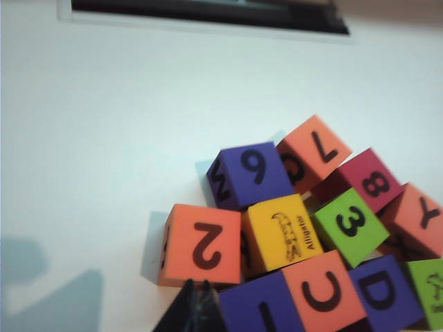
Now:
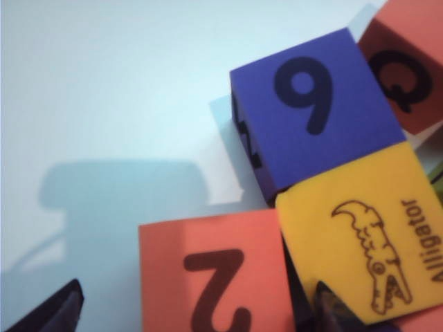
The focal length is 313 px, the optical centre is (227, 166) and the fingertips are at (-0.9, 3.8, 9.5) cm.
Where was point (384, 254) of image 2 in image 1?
[291, 236]
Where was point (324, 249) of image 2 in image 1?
[266, 231]
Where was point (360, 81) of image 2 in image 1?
[276, 164]
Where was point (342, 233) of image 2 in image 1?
[275, 225]
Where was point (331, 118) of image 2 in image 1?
[264, 178]
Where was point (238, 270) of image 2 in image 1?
[218, 235]
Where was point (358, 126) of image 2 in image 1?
[276, 183]
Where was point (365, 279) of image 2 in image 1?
[284, 245]
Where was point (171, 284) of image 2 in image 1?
[186, 234]
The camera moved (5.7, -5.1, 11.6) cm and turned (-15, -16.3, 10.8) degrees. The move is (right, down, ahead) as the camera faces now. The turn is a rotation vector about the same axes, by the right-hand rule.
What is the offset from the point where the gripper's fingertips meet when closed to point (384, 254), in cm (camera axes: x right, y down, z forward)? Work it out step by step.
In image 1: (291, 236)
Lens distortion: small
With the camera's turn undone = (291, 236) rotated by (15, 16.3, -10.8) degrees = (396, 133)
Shift in y = 133 - 254 = -121 px
Pixels from centre = 133 - 166 = -33 px
Depth = (focal length · move down - pixels from centre · move ahead) / shift = (313 · (-5.1) - (-33) · 11.6) / (-121) = (-1596.3 - (-382.8)) / (-121) = -1213.5 / (-121) = 10.0 cm
Right of the camera = (x - centre x) · depth / focal length = (384 - 227) · 10.0 / 313 = 5.0 cm
Down from the camera = (y - centre y) · depth / focal length = (254 - 166) · 10.0 / 313 = 2.8 cm
Offset = (right, down, depth) - fingertips = (5.0, 2.8, 10.0) - (-0.9, 3.8, 9.5) = (5.9, -1.0, 0.5) cm
Between the fingers? no
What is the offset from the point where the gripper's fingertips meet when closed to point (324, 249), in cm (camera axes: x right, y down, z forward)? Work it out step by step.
In image 1: (266, 231)
Lens distortion: small
With the camera's turn undone = (266, 231) rotated by (15, 16.3, -10.8) degrees = (366, 132)
Shift in y = 132 - 249 = -117 px
Pixels from centre = 132 - 166 = -34 px
Depth = (focal length · move down - pixels from centre · move ahead) / shift = (313 · (-5.1) - (-34) · 11.6) / (-117) = (-1596.3 - (-394.4)) / (-117) = -1201.9 / (-117) = 10.3 cm
Right of the camera = (x - centre x) · depth / focal length = (324 - 227) · 10.3 / 313 = 3.2 cm
Down from the camera = (y - centre y) · depth / focal length = (249 - 166) · 10.3 / 313 = 2.7 cm
Offset = (right, down, depth) - fingertips = (3.2, 2.7, 10.3) - (-0.9, 3.8, 9.5) = (4.1, -1.1, 0.8) cm
Between the fingers? maybe
